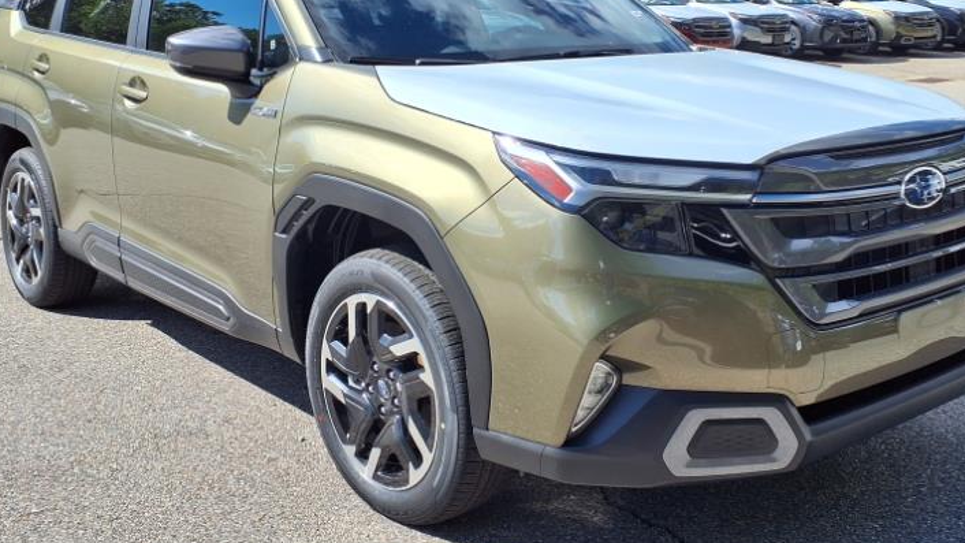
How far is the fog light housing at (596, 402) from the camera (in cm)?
230.1
